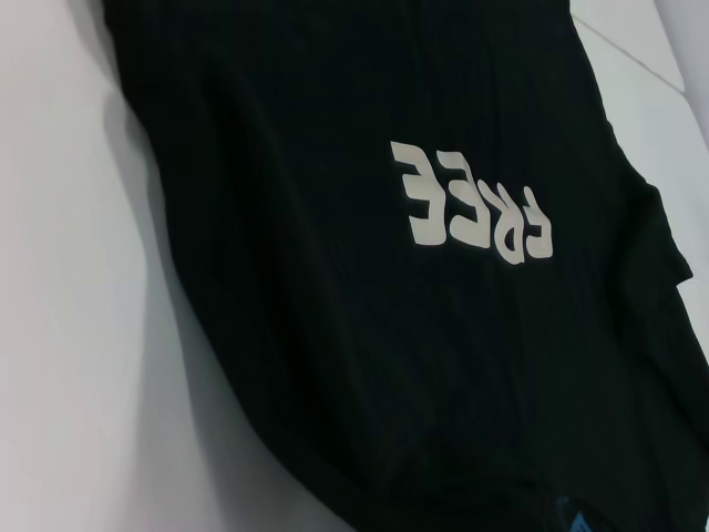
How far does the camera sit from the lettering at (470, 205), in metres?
0.351 metres
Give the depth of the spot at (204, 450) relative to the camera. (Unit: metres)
0.197 metres
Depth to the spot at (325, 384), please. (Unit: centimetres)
22.1 centimetres
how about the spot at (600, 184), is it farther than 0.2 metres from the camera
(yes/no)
Yes
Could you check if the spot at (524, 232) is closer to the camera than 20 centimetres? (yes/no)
No
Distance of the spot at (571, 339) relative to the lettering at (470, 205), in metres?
0.106 metres
